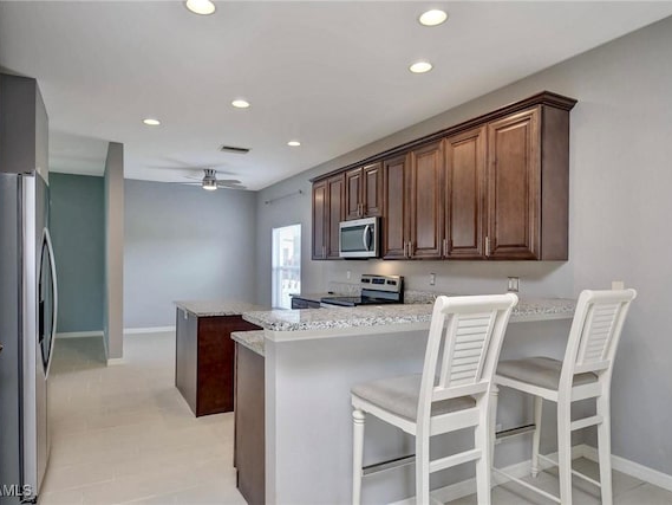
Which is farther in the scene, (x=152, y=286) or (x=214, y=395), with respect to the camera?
(x=152, y=286)

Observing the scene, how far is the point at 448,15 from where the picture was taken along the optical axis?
90.6 inches

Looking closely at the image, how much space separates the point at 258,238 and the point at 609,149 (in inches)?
261

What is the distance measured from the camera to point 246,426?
2.25 m

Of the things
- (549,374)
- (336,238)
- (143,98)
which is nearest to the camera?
(549,374)

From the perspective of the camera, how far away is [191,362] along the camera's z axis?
369 cm

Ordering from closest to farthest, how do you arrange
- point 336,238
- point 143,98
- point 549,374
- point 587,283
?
1. point 549,374
2. point 587,283
3. point 143,98
4. point 336,238

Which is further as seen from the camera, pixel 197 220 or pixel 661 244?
pixel 197 220

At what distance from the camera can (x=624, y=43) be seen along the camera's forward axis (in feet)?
8.48

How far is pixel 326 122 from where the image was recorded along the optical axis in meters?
4.19

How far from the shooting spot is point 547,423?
2.65 meters

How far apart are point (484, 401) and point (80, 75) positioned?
3.33 m

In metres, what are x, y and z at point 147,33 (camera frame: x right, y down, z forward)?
(-1.10, -1.27, 2.45)

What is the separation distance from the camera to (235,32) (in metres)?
2.45

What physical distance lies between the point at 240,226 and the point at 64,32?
19.7ft

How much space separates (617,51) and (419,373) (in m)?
2.29

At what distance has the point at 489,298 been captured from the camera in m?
1.56

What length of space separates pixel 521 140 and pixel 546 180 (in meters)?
0.31

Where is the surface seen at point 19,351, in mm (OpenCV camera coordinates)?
(-1574, 493, 2084)

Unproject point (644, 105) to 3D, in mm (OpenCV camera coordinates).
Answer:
(1781, -847, 2492)

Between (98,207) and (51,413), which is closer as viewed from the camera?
(51,413)

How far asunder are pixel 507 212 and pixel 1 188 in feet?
9.53

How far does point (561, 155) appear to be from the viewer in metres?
2.79
